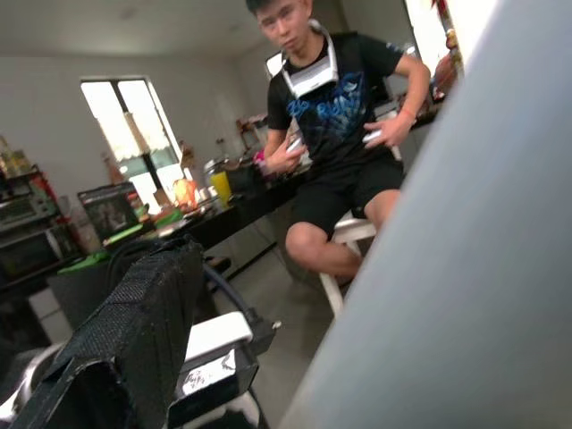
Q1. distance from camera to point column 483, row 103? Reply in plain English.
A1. Close to 10.1 centimetres.

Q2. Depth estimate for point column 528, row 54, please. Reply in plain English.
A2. The camera is 9.7 centimetres from point column 528, row 54.

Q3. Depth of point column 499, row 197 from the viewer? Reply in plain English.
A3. Somewhere near 10.0 centimetres.

